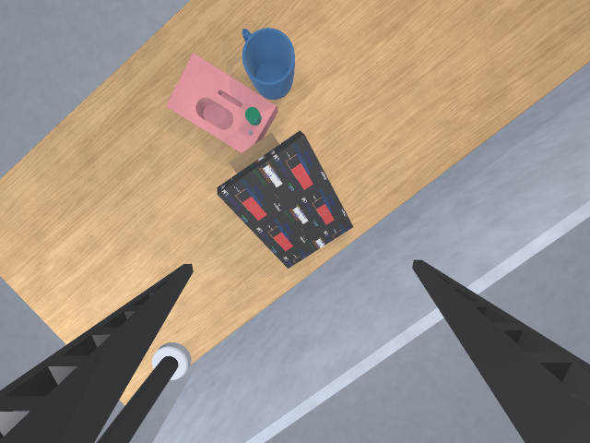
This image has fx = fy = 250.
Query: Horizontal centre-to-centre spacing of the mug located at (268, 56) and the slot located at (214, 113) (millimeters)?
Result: roughly 145 millimetres
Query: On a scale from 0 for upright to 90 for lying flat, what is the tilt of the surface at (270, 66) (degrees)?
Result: roughly 90 degrees
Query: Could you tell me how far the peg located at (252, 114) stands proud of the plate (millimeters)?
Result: roughly 27 millimetres
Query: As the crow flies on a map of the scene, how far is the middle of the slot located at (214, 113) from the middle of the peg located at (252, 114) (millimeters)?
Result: roughly 83 millimetres
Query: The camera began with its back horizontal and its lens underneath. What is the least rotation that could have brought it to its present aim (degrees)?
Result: roughly 7 degrees
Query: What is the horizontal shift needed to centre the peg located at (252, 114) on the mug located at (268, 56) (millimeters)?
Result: roughly 99 millimetres
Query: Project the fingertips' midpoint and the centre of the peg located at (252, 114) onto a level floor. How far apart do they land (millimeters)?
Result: roughly 205 millimetres
